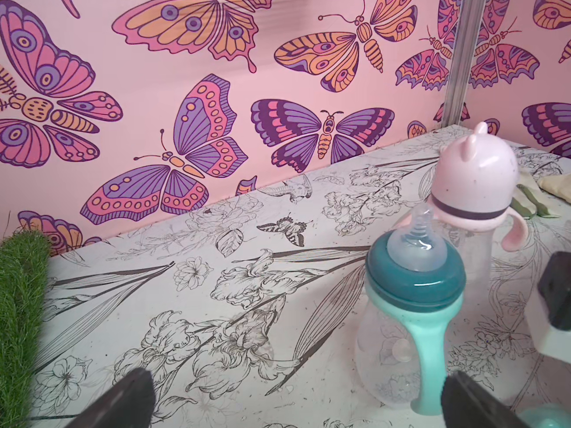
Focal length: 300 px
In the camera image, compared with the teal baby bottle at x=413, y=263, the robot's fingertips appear lower.
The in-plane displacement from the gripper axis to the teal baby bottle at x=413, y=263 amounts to 77 mm to the right and 26 mm down.
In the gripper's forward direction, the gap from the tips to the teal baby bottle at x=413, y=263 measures 101 mm.
